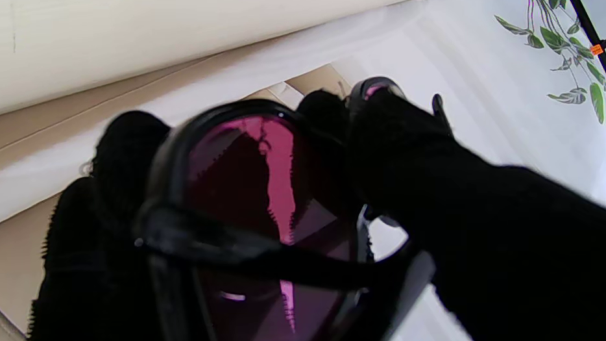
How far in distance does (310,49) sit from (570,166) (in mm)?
540

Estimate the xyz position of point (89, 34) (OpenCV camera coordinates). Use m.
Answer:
(-0.172, -0.109, 0.262)

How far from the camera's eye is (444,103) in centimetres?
62.0

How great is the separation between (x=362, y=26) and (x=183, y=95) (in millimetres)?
349

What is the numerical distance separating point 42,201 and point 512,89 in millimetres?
790

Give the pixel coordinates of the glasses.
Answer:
(254, 230)

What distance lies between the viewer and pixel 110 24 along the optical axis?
265 mm

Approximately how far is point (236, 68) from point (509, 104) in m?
0.525

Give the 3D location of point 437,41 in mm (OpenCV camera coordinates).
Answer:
(249, -242, 680)

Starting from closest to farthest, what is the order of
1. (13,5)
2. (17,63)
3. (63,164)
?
(13,5), (17,63), (63,164)

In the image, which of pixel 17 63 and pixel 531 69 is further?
pixel 531 69

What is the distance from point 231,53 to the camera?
460 millimetres

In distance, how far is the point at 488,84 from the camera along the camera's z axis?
0.693m

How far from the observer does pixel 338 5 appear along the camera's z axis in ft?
1.679

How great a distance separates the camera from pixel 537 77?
773 mm

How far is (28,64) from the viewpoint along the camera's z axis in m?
0.257

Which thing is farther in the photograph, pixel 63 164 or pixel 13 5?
pixel 63 164

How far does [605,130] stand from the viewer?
821 mm
